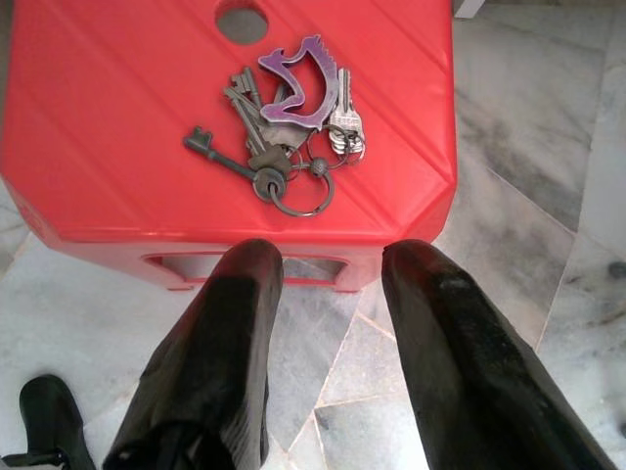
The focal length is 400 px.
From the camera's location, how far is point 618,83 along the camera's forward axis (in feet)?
2.477

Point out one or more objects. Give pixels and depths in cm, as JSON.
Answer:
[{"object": "red stool", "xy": [108, 127], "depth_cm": 21.8}, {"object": "marble floor", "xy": [517, 148], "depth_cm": 71.6}]

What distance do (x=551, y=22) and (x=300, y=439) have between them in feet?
2.983

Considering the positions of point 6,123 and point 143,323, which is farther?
point 143,323

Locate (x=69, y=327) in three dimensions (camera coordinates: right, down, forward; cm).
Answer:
(-38.0, 15.2, 61.0)

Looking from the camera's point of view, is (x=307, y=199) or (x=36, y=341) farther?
(x=36, y=341)

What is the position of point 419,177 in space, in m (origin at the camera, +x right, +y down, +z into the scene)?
(0.062, -0.031, 0.227)

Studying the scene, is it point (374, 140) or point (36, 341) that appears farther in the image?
point (36, 341)

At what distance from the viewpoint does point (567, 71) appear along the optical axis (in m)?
0.754

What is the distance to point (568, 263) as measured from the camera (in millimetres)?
691

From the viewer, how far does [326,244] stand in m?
0.221

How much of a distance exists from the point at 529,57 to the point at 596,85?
5.47 inches

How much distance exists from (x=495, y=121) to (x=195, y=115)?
0.658 meters

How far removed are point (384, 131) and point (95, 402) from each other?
2.035ft

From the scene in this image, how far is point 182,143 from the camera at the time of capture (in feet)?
0.719

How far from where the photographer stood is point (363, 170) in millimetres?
224

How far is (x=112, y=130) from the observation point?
21.8 centimetres

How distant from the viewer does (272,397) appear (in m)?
0.624
